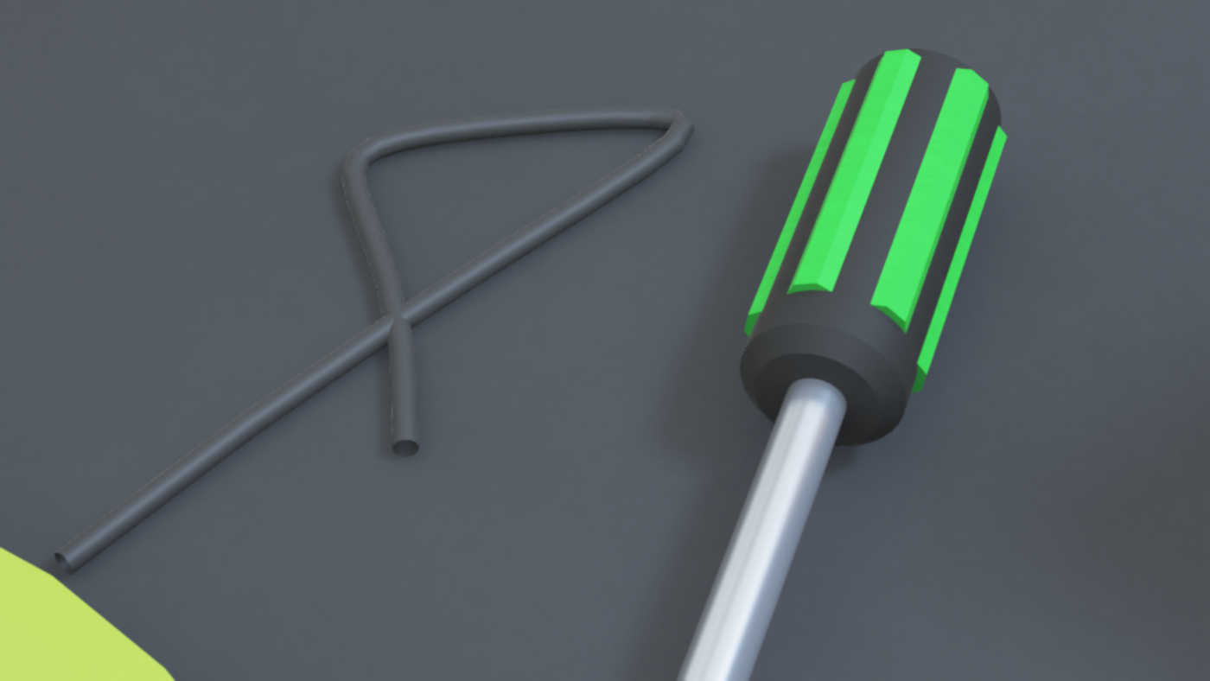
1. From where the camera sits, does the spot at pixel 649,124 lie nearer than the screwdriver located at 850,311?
nope
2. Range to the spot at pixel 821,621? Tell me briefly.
About 375 mm from the camera.
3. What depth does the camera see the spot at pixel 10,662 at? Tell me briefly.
About 352 mm.
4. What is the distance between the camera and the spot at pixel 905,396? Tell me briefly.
384 mm from the camera.
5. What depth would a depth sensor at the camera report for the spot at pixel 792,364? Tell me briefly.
Its depth is about 382 mm.
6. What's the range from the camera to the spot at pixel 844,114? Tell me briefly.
Roughly 419 mm from the viewpoint.
